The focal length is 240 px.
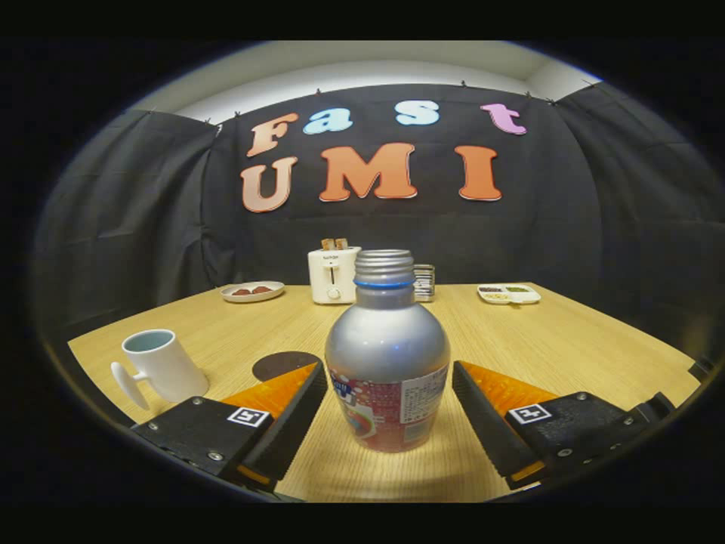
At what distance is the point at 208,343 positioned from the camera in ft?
1.259

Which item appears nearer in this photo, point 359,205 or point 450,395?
point 450,395

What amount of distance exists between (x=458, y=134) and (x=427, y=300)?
740 mm

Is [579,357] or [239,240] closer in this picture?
[579,357]

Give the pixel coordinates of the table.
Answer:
(572,341)

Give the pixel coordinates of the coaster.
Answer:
[284, 364]

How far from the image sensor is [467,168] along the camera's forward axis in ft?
2.530

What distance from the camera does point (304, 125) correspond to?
88.3 cm

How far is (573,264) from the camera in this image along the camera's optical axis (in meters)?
0.704

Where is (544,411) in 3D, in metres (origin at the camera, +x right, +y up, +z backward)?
(0.071, -0.064, -0.059)

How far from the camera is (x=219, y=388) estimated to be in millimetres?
233

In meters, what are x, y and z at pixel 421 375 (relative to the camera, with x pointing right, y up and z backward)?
(0.030, -0.063, -0.116)

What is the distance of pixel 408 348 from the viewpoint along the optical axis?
11.7 centimetres

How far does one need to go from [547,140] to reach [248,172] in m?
1.371

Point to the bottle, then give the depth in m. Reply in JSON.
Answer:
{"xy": [387, 354], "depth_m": 0.116}

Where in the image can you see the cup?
(161, 367)

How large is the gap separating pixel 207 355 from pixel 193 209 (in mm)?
1035

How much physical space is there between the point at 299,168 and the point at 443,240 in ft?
2.234

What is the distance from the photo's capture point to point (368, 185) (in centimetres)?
86.5

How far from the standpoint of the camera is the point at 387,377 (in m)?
0.114

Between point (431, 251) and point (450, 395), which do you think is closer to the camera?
point (450, 395)
